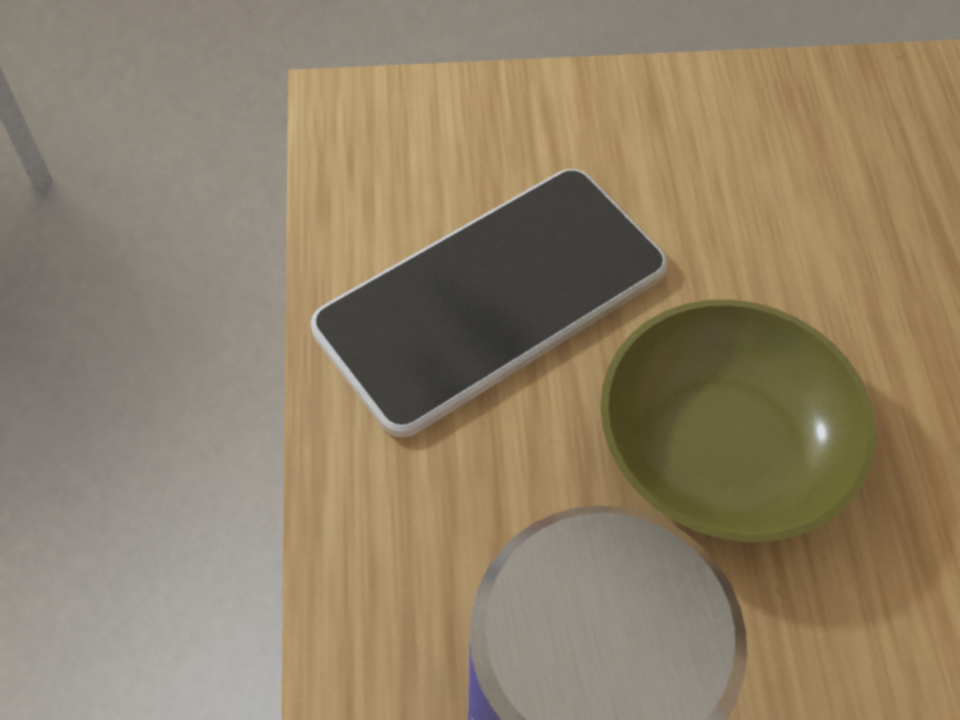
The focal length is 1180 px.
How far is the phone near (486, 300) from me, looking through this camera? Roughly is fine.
Along the camera's viewing axis, the phone near (486, 300) is 487 mm out.

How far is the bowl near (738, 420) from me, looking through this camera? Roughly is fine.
Along the camera's viewing axis, the bowl near (738, 420) is 464 mm out.

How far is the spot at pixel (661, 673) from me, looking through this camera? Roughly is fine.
Along the camera's viewing axis, the spot at pixel (661, 673) is 306 mm out.

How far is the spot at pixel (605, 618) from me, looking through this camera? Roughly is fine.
Along the camera's viewing axis, the spot at pixel (605, 618) is 313 mm out.

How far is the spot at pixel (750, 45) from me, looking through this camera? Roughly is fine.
Along the camera's viewing axis, the spot at pixel (750, 45) is 1783 mm out.

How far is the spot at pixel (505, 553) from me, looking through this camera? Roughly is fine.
Along the camera's viewing axis, the spot at pixel (505, 553) is 324 mm out.

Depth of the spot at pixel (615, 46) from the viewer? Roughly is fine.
The spot at pixel (615, 46) sits 1778 mm from the camera.

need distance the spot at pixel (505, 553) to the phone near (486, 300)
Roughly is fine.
The Euclidean distance from the spot at pixel (505, 553) to the phone near (486, 300) measures 180 mm.

